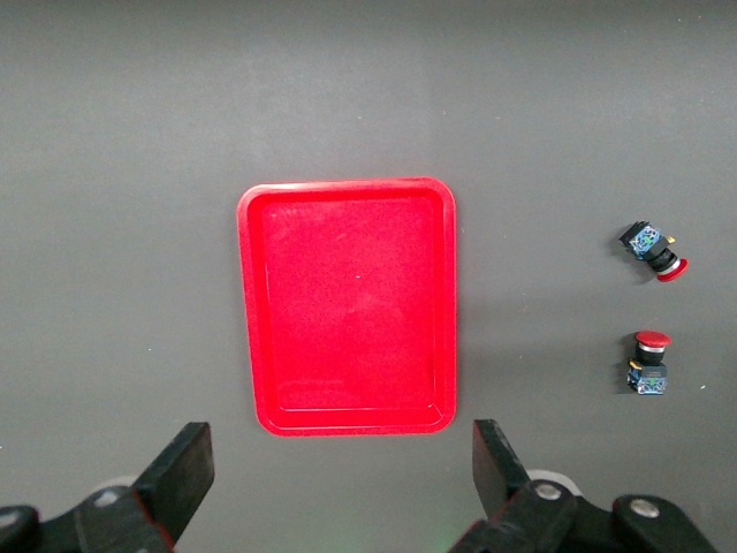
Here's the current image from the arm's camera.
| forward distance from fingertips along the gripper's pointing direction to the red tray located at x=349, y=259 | 0.421 m |
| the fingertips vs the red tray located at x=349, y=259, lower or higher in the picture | lower |
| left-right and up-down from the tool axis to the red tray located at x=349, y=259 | left: 0.020 m and up: 0.054 m |
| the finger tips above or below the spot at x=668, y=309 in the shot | below |
